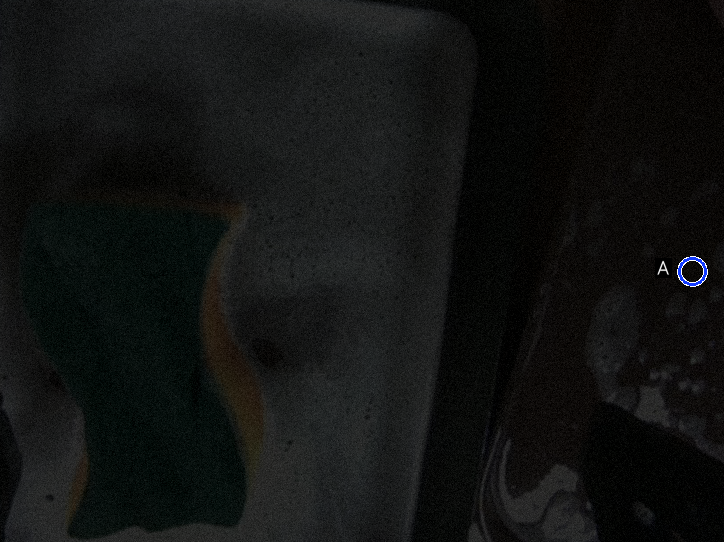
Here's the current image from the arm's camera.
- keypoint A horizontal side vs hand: Right
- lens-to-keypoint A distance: 0.248 metres
